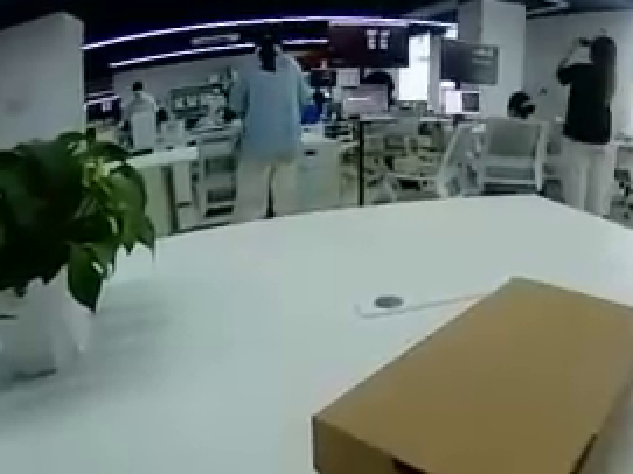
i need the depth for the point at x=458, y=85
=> 3695 mm
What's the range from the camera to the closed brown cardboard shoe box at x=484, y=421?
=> 265 mm
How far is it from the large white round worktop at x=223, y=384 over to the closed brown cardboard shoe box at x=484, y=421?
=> 323 mm
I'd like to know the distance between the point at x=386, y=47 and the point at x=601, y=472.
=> 3384 mm
